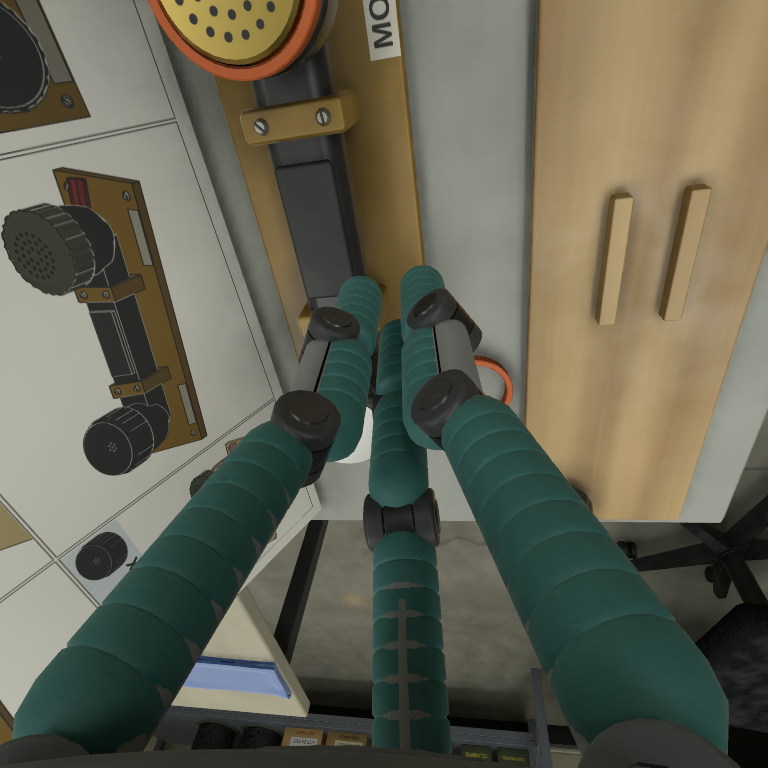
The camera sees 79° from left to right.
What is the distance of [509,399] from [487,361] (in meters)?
0.031

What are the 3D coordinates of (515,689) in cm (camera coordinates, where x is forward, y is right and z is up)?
(236.5, 66.9, -155.4)

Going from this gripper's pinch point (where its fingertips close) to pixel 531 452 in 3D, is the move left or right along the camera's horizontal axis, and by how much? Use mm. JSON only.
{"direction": "right", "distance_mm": 20}

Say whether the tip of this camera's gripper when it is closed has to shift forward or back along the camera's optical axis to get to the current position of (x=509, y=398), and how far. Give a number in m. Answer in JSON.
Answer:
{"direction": "forward", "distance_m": 0.105}

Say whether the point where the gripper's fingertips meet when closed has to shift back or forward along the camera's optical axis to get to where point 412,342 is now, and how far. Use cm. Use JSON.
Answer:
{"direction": "back", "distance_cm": 4.1}

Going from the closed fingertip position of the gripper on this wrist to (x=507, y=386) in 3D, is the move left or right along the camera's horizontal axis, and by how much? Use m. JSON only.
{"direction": "right", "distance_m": 0.067}

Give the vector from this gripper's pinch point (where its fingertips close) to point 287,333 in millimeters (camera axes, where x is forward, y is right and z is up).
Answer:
(105, -60, 7)

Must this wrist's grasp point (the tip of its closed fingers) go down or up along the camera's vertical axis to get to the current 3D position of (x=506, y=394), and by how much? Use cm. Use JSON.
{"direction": "down", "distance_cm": 2.9}

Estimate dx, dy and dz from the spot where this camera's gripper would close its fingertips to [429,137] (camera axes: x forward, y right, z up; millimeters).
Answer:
(37, 16, 85)

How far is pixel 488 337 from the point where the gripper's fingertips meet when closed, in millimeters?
106

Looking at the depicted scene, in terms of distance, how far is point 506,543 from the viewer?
0.207 ft

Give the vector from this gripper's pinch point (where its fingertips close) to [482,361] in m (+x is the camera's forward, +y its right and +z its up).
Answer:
(0.089, 0.050, -0.011)

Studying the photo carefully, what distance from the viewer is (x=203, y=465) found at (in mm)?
257

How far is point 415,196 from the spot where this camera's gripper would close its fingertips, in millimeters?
78

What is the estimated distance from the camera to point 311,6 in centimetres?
12.7

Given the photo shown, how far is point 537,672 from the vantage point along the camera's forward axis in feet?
7.195

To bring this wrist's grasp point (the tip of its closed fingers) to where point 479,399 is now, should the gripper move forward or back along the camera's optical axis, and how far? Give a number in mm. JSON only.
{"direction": "back", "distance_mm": 76}

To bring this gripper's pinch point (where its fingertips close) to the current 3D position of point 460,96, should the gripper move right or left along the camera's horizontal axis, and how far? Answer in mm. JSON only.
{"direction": "right", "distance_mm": 28}
